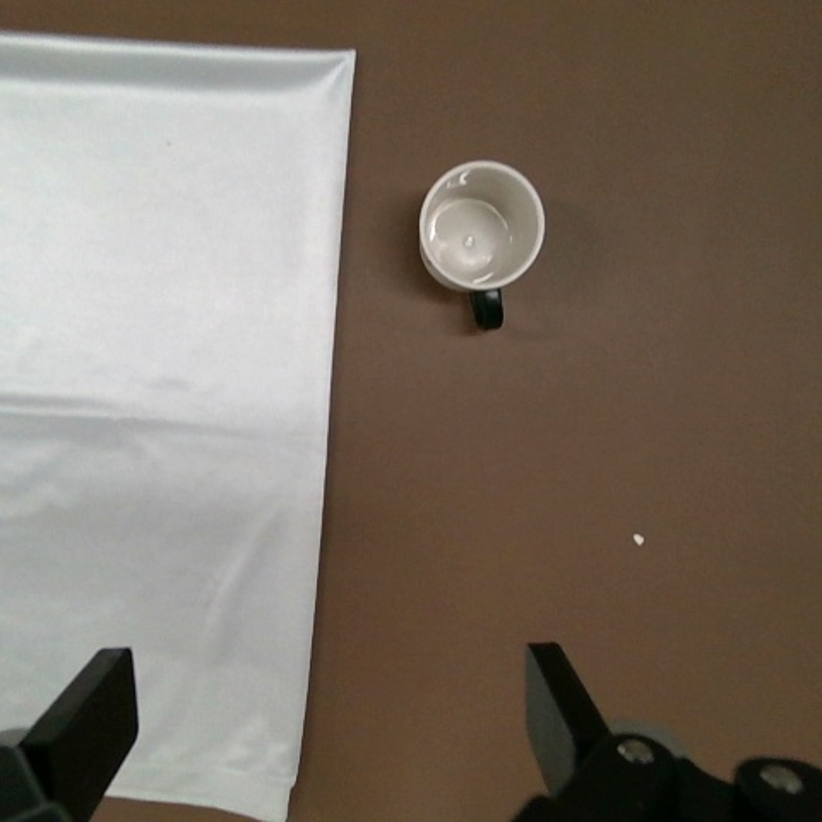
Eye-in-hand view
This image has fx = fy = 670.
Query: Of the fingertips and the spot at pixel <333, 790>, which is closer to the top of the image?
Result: The fingertips
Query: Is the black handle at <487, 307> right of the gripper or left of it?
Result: Right
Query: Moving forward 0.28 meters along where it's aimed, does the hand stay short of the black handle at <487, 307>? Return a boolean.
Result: True
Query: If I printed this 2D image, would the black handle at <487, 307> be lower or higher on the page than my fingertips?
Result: Higher
